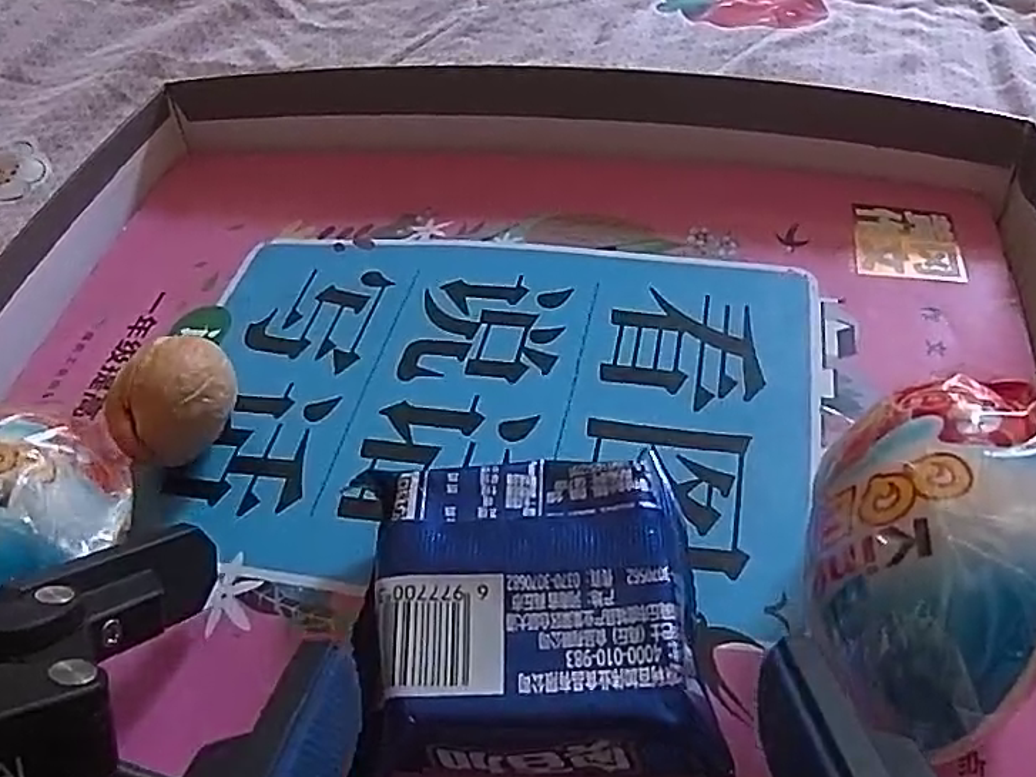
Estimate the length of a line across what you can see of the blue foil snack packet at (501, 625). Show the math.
True span: about 5.7 cm
Endpoints: (360, 631), (698, 618)
Span in pixels = sqrt((698 - 360)^2 + (631 - 618)^2) = 338 px
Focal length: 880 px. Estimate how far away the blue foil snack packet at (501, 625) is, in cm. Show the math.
Distance = focal length * true span / span in pixels = 880 * 5.7 / 338 = 14.8 cm
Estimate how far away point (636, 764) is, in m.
0.14
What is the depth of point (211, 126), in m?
0.29
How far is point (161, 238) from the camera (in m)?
0.26
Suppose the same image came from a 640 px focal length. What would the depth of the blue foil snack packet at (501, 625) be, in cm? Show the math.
Distance = focal length * true span / span in pixels = 640 * 5.7 / 338 = 10.8 cm
